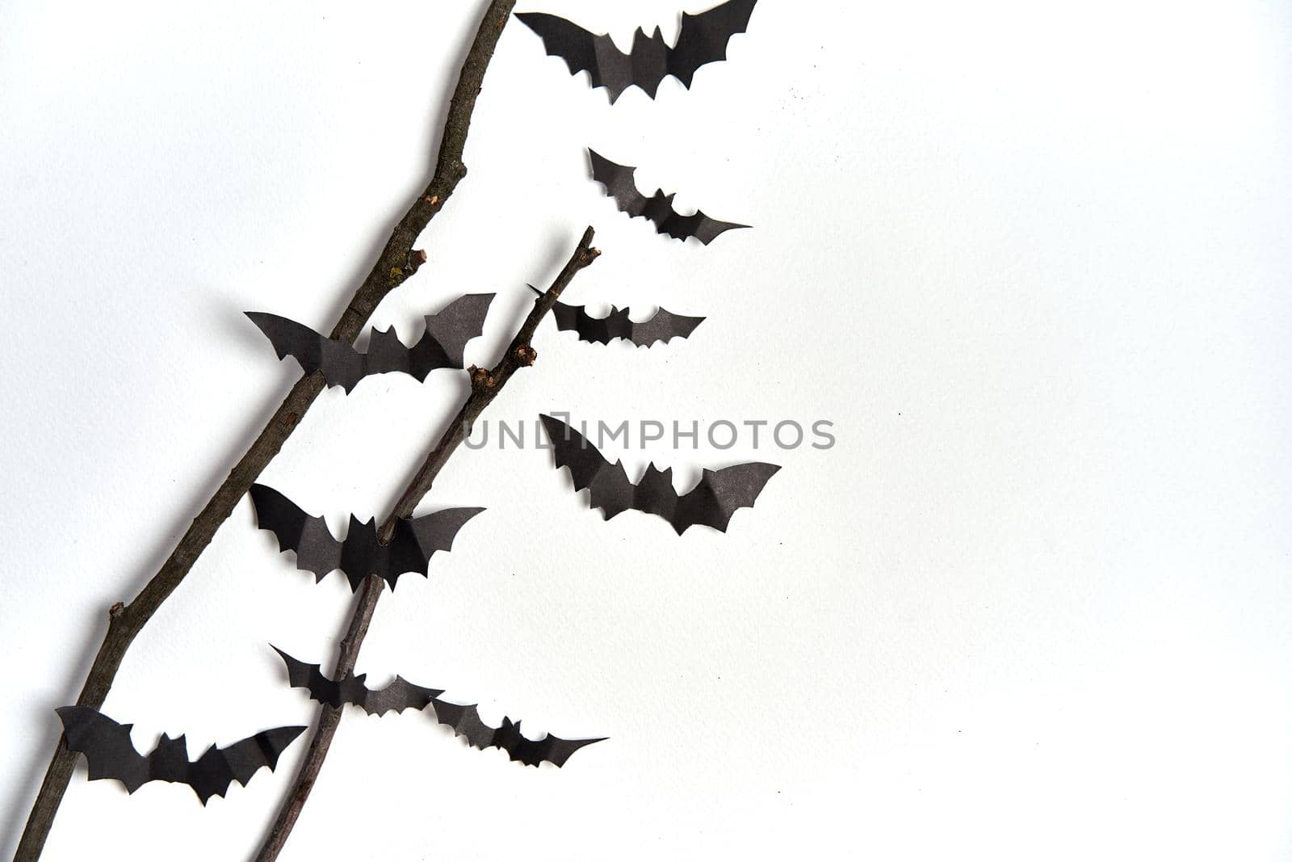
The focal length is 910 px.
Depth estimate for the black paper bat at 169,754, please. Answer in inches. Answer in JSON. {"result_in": 14.4}
